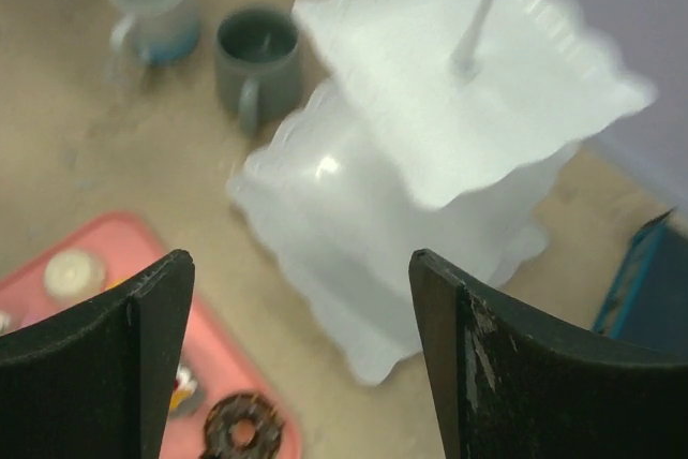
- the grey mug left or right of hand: Left
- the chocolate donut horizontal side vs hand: Left
